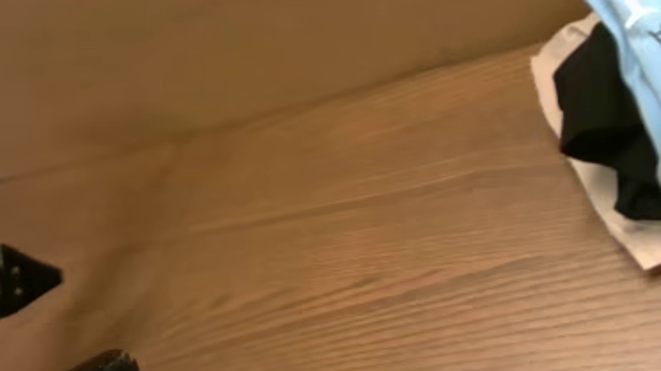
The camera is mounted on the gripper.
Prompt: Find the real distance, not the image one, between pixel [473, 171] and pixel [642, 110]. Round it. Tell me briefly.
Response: 0.24m or so.

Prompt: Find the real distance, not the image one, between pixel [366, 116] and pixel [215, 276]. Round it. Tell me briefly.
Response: 0.26m or so.

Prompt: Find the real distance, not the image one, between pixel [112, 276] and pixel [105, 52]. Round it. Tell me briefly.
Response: 0.29m or so.

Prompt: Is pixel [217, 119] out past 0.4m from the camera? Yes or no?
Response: yes

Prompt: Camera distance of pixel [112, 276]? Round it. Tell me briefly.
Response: Close to 0.80m.

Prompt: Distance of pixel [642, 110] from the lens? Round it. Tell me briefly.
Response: Somewhere near 0.36m.

